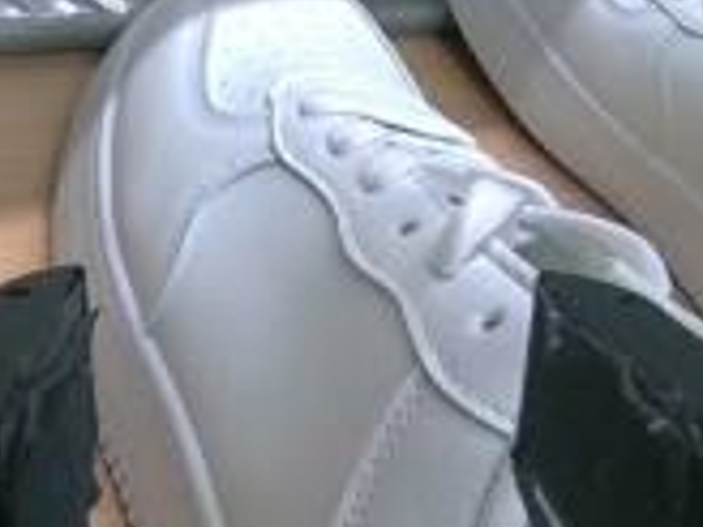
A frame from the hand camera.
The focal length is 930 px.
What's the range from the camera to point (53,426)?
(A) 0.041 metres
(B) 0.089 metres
(B) 0.089 metres

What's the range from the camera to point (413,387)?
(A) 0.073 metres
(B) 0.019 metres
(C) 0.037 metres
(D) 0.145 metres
(D) 0.145 metres

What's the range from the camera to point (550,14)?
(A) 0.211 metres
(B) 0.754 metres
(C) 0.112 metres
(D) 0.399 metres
(D) 0.399 metres

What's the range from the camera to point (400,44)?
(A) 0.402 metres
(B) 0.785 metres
(A) 0.402 metres

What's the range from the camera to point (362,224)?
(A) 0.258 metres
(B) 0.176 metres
(B) 0.176 metres

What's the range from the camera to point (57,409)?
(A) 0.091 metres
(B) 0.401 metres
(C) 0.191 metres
(A) 0.091 metres

